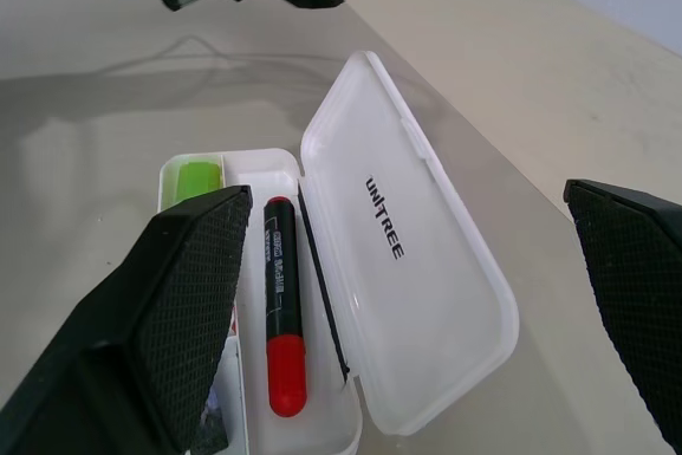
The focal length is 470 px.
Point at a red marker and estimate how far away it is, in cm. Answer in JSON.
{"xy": [287, 383], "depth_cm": 22.5}
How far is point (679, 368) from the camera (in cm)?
6.5
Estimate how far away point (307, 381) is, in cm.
24.6
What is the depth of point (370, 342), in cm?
23.4
